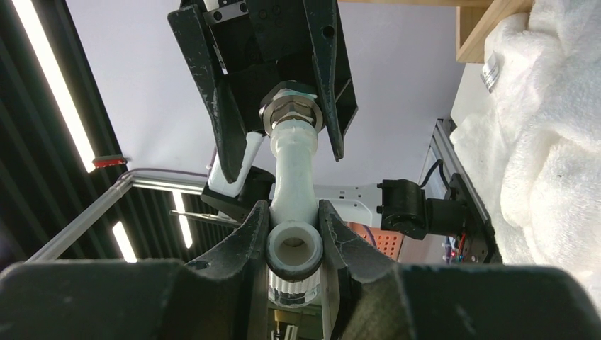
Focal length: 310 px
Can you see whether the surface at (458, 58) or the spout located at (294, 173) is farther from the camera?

The surface at (458, 58).

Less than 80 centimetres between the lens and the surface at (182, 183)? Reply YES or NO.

NO.

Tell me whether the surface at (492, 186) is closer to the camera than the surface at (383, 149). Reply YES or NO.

YES.

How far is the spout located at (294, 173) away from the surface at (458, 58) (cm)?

48.4 centimetres.

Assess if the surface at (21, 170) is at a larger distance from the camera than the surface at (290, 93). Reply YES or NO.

YES.

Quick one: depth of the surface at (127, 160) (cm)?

100.3 centimetres.

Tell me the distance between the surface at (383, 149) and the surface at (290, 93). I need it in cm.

67.5 centimetres.

